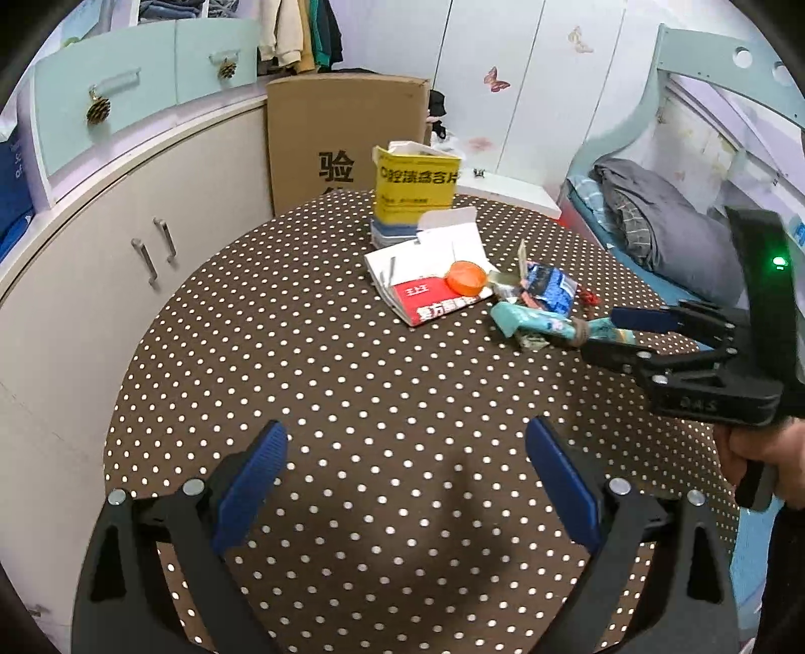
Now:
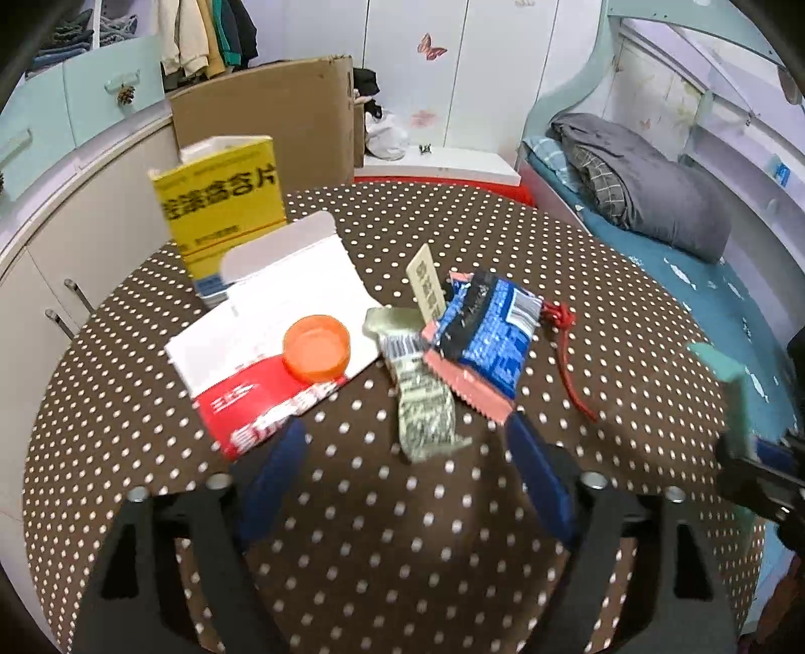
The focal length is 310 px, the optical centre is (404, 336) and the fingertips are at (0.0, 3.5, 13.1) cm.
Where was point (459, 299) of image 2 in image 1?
[534, 272]
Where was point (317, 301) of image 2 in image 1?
[464, 255]
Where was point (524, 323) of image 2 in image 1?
[569, 290]
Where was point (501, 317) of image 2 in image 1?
[557, 284]
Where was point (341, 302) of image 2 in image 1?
[477, 260]
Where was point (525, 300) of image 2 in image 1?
[568, 280]
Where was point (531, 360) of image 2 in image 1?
[573, 313]
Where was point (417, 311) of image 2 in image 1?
[517, 274]
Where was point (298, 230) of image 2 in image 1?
[458, 213]
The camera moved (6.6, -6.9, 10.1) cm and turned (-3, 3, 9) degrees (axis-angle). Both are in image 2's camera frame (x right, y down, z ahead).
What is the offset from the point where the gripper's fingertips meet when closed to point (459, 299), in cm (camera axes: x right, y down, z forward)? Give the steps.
Match in image 1: (534, 272)
Lens distortion: too large to triangulate
Depth: about 15.0 cm
Right of the camera = (x - centre x) * depth / focal length = (459 - 404) * 15.0 / 310 = 2.7 cm
Down from the camera = (y - centre y) * depth / focal length = (299 - 336) * 15.0 / 310 = -1.8 cm
From the fingertips = (right, down, depth) - fingertips = (2.7, -1.8, 15.0) - (0.0, 3.5, 13.1) = (2.7, -5.3, 1.9) cm
Between the fingers? no
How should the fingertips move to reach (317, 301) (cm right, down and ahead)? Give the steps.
Match in image 1: (464, 255)
Lens distortion: small
Without the rotation = (464, 255) rotated by (3, -3, -9) degrees = (433, 231)
Shift in x = 433 - 317 = 116 px
Pixels from centre = 433 - 404 = 29 px
Depth = (focal length * move right - pixels from centre * move ahead) / shift = (310 * 6.6 - 29 * 10.1) / 116 = (2046 - 292.9) / 116 = 1753.1 / 116 = 15.1 cm
Right of the camera = (x - centre x) * depth / focal length = (317 - 404) * 15.1 / 310 = -4.2 cm
Down from the camera = (y - centre y) * depth / focal length = (301 - 336) * 15.1 / 310 = -1.7 cm
From the fingertips = (right, down, depth) - fingertips = (-4.2, -1.7, 15.1) - (0.0, 3.5, 13.1) = (-4.2, -5.2, 2.0) cm
Between the fingers? no
